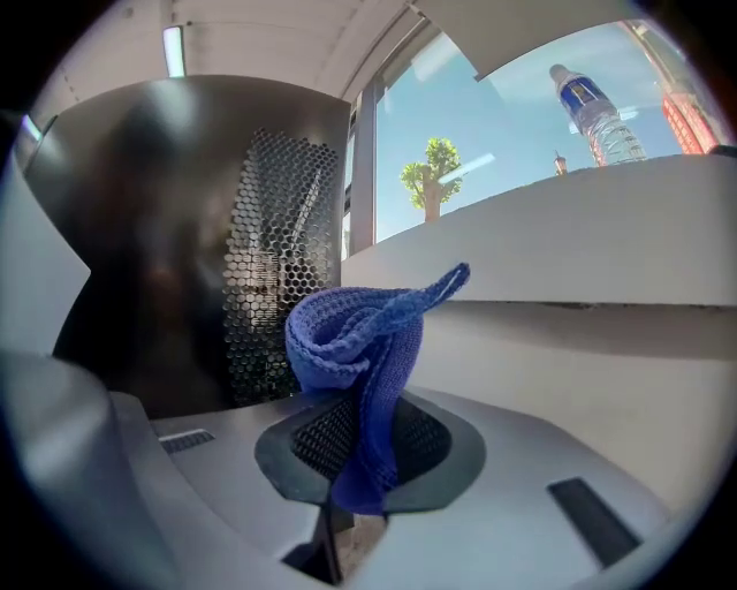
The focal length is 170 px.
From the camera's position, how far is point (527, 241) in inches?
4.15

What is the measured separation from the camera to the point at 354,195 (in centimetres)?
102.2

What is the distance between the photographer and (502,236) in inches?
4.84

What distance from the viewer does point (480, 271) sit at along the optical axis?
5.70 inches

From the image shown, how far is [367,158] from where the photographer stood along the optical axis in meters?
1.017

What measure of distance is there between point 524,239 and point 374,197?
3.672 ft

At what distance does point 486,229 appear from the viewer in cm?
13.4

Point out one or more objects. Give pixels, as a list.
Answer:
- blue cloth (359, 345)
- perforated vent panel (276, 254)

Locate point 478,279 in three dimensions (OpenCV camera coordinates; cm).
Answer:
(9.9, -1.7, 14.8)

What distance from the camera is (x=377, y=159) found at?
3.402 feet

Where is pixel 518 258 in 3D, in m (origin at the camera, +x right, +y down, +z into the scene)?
(0.118, -0.031, 0.114)

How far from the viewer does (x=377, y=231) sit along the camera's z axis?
1.053 metres
